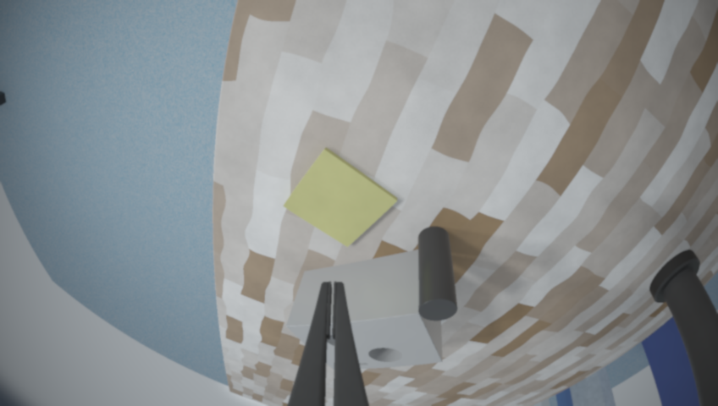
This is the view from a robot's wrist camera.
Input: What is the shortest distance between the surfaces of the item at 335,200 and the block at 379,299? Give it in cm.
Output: 2.5 cm
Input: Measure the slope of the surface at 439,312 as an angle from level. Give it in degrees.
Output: 0 deg
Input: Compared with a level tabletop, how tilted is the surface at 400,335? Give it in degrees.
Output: 0 deg
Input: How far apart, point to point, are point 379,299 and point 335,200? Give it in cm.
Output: 8.9 cm
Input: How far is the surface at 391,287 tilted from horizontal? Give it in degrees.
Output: 90 deg
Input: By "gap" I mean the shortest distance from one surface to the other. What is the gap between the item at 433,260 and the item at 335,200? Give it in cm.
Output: 3.8 cm
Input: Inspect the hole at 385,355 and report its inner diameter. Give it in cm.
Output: 3.3 cm
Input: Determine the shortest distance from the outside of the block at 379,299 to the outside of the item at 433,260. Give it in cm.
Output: 0.5 cm
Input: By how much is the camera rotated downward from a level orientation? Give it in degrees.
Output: 53 deg
